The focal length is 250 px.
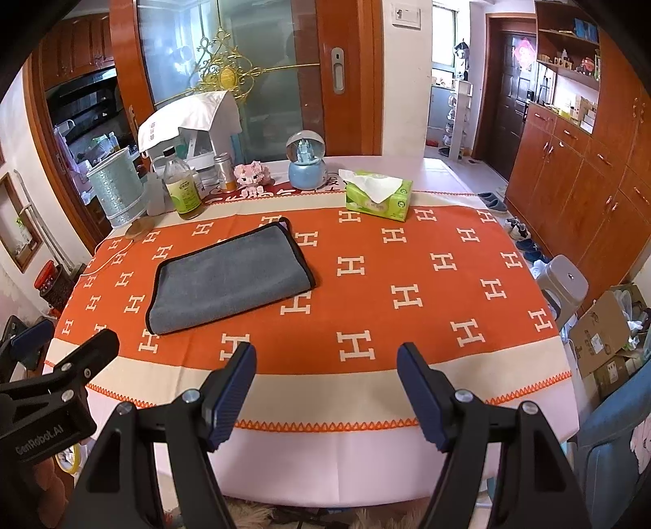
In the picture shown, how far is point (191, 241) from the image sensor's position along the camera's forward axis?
0.512 m

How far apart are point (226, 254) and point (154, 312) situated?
0.177 metres

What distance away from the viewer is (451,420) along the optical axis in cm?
7.0

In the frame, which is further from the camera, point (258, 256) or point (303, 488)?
point (258, 256)

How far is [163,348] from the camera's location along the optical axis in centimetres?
33.7

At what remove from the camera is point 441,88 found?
86.92 inches

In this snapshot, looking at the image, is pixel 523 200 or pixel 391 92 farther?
pixel 523 200

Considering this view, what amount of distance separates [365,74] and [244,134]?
0.463 m

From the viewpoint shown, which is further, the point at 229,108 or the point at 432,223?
the point at 229,108

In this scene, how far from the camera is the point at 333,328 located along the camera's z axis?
0.354m

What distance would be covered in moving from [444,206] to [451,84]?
127.80 inches

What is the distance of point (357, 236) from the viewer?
48.3cm

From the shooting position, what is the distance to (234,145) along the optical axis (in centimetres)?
71.2

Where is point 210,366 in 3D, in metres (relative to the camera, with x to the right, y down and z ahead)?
(-0.168, 0.127, 0.318)

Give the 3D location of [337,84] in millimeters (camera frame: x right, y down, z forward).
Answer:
(34, -607, 601)

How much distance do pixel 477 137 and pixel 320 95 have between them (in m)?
2.882

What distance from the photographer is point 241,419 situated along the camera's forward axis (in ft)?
0.888

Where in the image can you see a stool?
(566,285)
